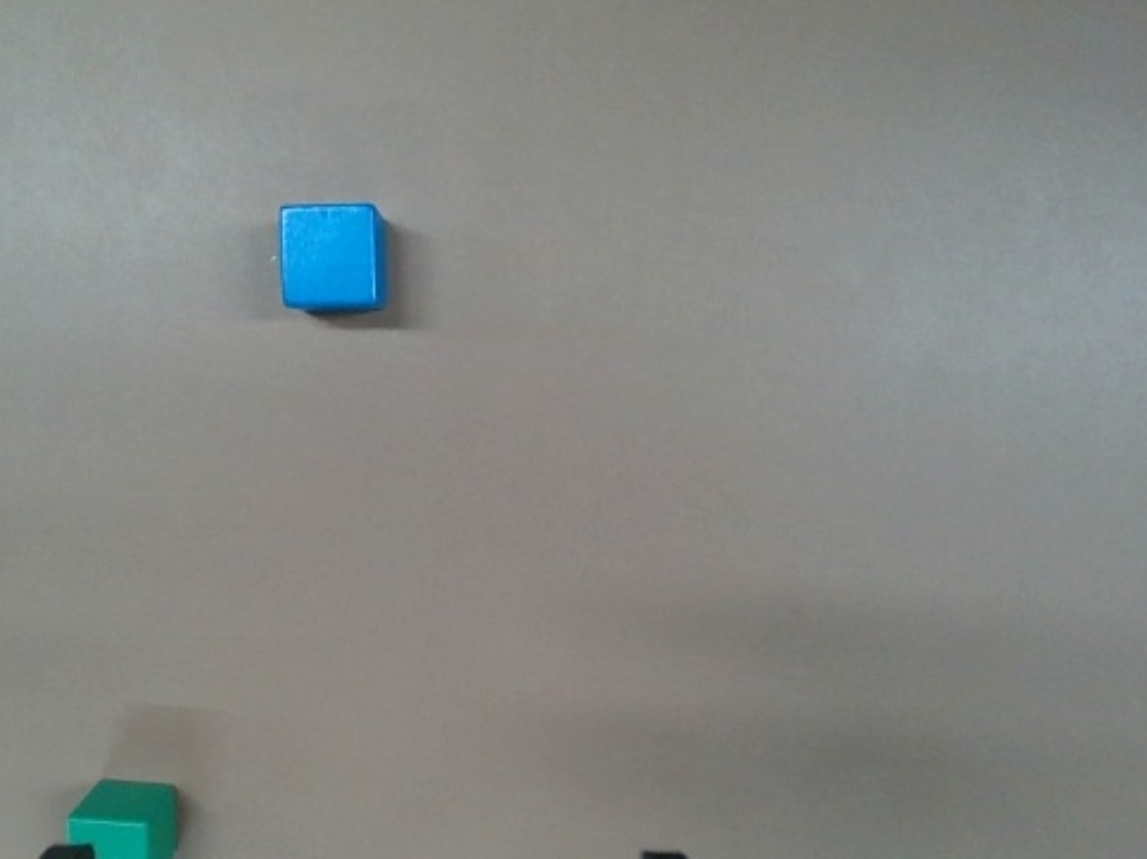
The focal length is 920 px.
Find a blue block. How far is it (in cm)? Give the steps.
Location: (331, 259)
Edges: (334, 205), (334, 316)
Apparent size = 316 − 205 = 111 px
Physical size ≈ 5.5 cm
Depth = focal length × physical size ÷ apparent size = 920 × 5.5 ÷ 111 = 45.6 cm
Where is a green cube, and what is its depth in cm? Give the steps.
Location: (122, 834)
Edges: (67, 837), (176, 837)
Apparent size = 176 − 67 = 109 px
Physical size ≈ 6.5 cm
Depth = focal length × physical size ÷ apparent size = 920 × 6.5 ÷ 109 = 54.9 cm
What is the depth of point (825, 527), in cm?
53.2
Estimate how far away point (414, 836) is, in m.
0.584
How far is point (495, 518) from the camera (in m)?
0.539
